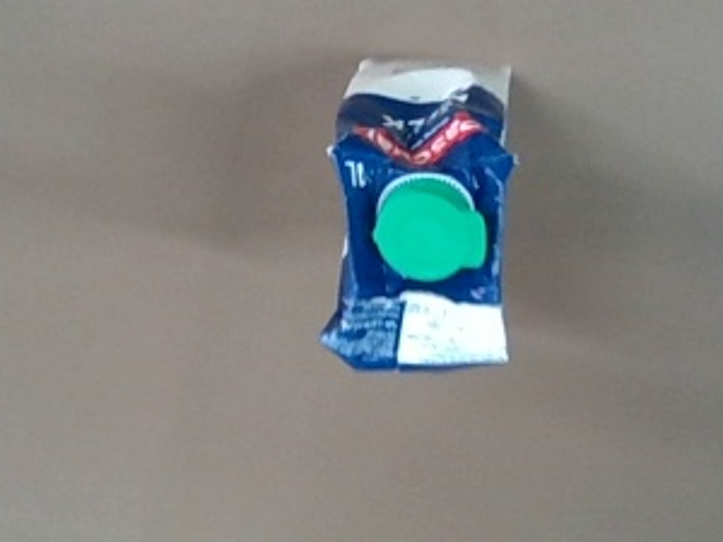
Can the hand, opened 2 inches, get around the green cap located at (430, 232)?
(A) Yes
(B) No
A
